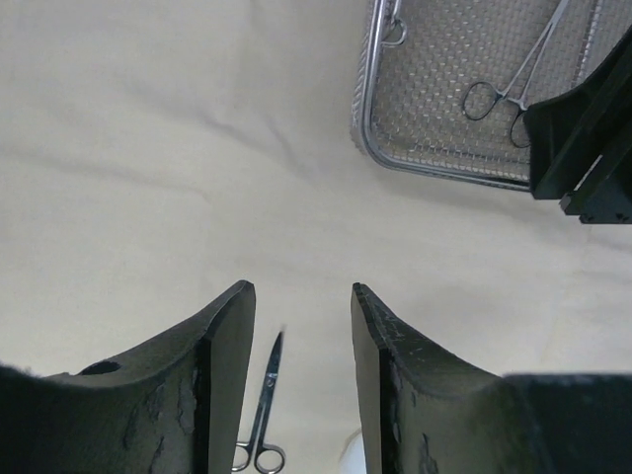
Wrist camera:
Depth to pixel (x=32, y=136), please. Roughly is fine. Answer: 29 cm.
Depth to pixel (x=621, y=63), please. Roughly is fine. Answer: 18 cm.
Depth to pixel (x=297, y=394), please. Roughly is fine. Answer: 35 cm.
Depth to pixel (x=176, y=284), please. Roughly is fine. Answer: 32 cm.
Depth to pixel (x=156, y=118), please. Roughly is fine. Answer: 29 cm.
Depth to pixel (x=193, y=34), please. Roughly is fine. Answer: 28 cm.
